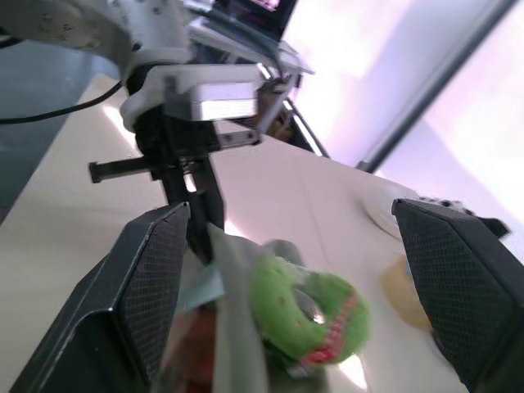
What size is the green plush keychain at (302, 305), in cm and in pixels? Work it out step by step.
Actual size ~ 5.9 cm
Edges: (271, 257), (340, 361)
Size in pixels = sqrt((340 - 271)**2 + (361 - 257)**2) = 125 px
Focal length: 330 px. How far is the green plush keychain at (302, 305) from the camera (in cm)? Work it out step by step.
Distance from the camera = focal length * actual size / size in pixels = 330 * 5.9 / 125 = 15.6 cm
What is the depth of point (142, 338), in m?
0.065
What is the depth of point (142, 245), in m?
0.069
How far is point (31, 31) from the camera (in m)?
0.206
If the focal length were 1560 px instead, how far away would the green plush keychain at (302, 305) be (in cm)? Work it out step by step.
Distance from the camera = focal length * actual size / size in pixels = 1560 * 5.9 / 125 = 73.6 cm
